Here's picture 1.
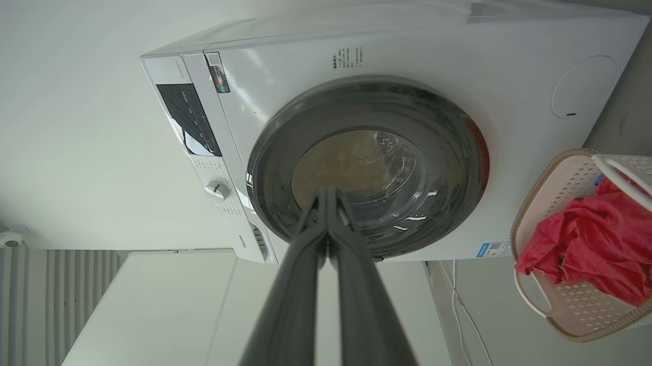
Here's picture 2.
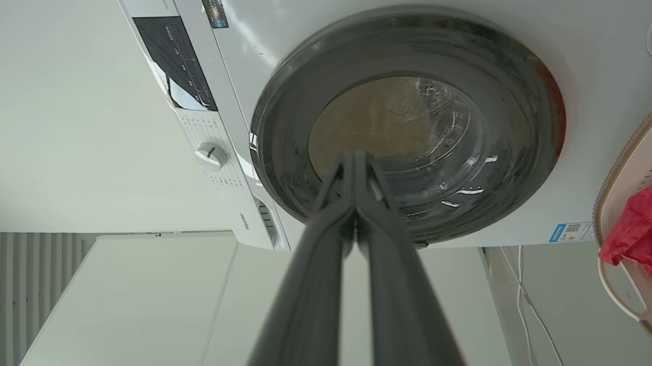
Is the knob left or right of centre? left
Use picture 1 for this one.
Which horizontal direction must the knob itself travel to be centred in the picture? right
